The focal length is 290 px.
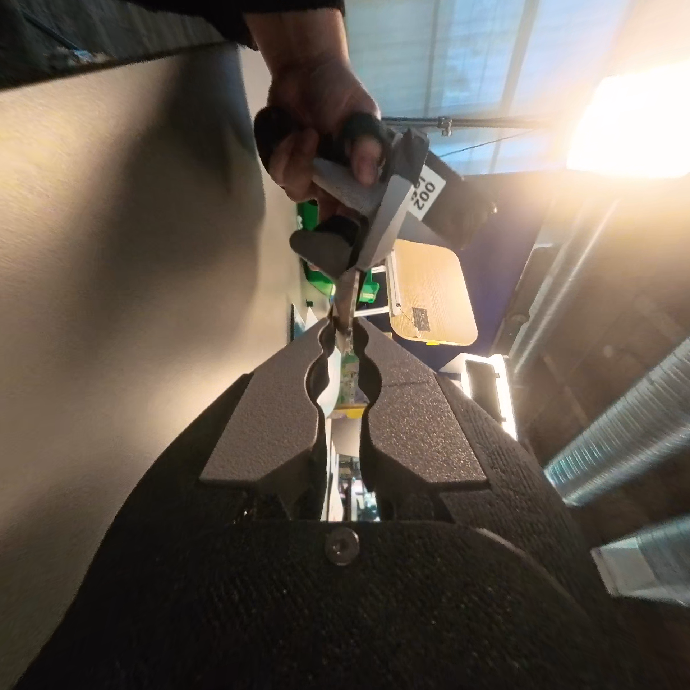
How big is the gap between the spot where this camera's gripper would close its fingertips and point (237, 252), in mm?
90

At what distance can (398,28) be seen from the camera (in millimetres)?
2107

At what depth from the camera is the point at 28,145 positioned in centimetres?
7.0

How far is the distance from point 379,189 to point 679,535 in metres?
3.070

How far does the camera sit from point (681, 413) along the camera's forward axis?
5.682ft

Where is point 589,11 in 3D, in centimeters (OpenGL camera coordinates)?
(170.5, 233.0, -202.2)

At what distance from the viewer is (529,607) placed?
0.043m

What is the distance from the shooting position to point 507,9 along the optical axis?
2032 mm

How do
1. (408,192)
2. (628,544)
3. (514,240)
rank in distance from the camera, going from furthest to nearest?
(628,544), (514,240), (408,192)

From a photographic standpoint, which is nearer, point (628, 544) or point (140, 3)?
point (140, 3)

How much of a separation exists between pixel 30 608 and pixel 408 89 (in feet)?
10.405

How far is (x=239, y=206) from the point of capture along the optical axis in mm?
193

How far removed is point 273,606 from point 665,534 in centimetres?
317.9

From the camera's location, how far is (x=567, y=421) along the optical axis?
335.9 centimetres

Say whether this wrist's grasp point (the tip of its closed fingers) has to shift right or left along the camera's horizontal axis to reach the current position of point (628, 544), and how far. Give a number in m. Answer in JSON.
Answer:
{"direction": "right", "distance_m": 2.212}

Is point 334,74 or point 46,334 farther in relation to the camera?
point 334,74

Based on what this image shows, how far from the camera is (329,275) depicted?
0.198 meters

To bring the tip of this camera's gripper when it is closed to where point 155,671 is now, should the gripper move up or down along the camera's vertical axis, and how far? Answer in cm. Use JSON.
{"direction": "down", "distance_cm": 5.6}

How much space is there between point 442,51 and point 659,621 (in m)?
5.050

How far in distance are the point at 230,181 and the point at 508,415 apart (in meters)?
0.712

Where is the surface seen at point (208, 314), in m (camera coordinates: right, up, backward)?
(-0.070, 0.016, -0.149)

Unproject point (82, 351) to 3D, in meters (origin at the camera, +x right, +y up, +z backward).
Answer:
(-0.074, -0.002, -0.082)

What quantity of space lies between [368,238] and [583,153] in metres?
1.115

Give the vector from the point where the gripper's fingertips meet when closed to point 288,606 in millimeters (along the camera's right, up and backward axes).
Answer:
(-8, -53, 110)

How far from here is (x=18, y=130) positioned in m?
0.069

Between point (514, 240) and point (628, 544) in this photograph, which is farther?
point (628, 544)

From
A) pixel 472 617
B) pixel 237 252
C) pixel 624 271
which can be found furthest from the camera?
pixel 624 271
